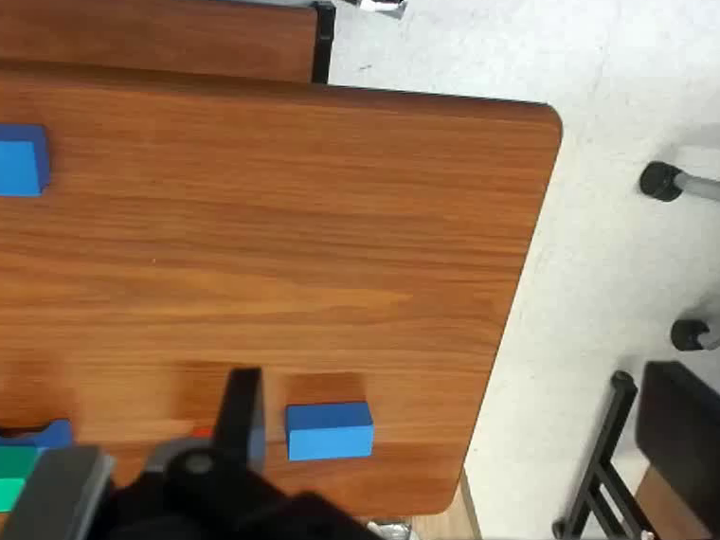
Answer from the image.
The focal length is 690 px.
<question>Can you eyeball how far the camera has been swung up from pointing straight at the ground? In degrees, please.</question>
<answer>31</answer>
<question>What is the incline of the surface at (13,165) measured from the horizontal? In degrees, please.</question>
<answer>2</answer>
